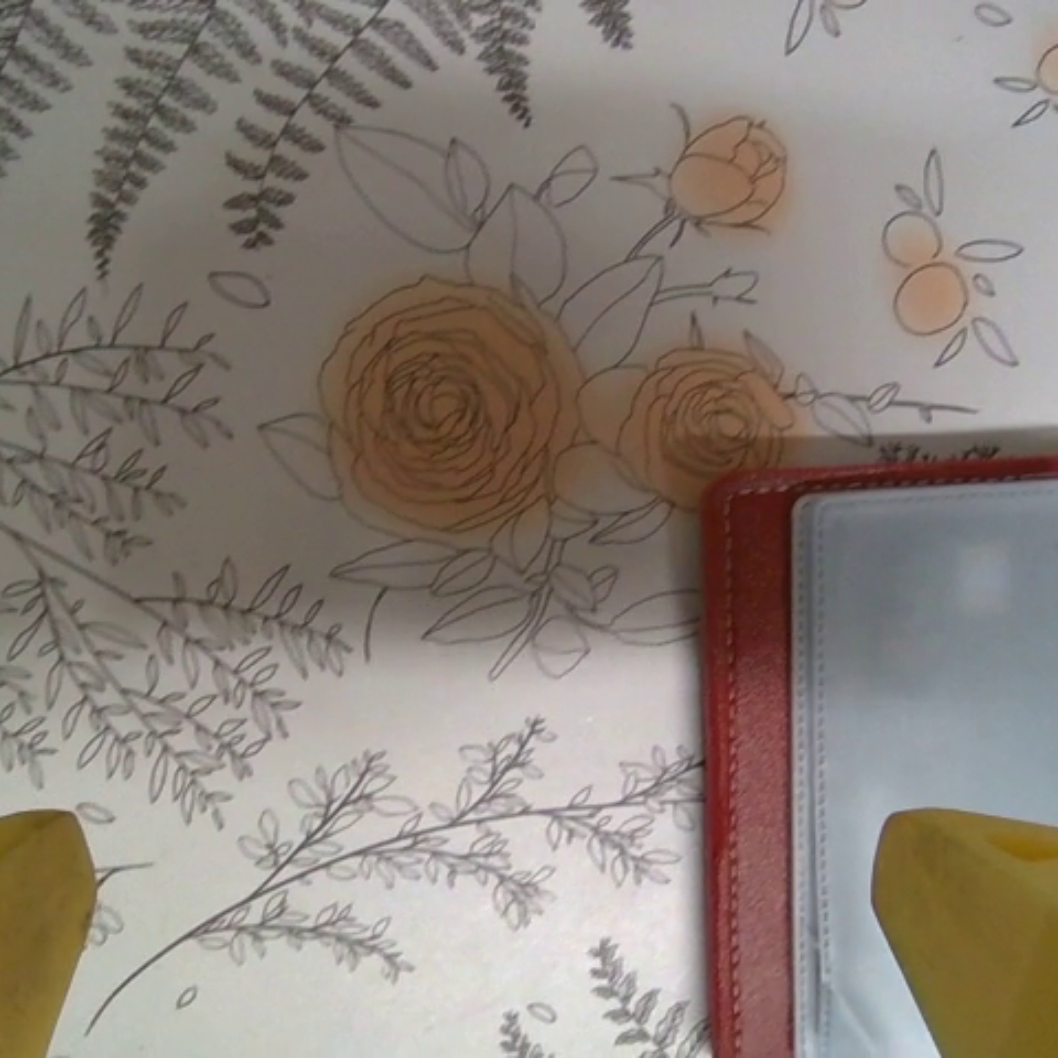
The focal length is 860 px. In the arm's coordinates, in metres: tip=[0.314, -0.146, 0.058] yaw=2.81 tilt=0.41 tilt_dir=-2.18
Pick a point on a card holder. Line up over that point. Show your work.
Card holder: pixel (955, 706)
Spot straight below the gripper: (479, 729)
Error right in the picture ≈ 0.082 m
Error up in the picture ≈ 0.000 m
Picture right, in the arm's axes = (cos(yaw), sin(yaw)) = (cos(2.81), sin(2.81)) = (-0.946, 0.326)
Picture up, in the arm's axes = (-sin(yaw), cos(yaw)) = (-0.326, -0.946)
Move = error right · picture right + error up · picture up = 0.082 · (-0.946, 0.326) + 0.000 · (-0.326, -0.946) = (-0.078, 0.027) m
Goal = tip + move = (0.314, -0.146) + (-0.078, 0.027) = (0.236, -0.119) m
Length of the move = √((-0.078)² + 0.027²) = 0.083 m
Lined up to begin with (within 0.02 m)? 0.083 ≥ 0.02, so no
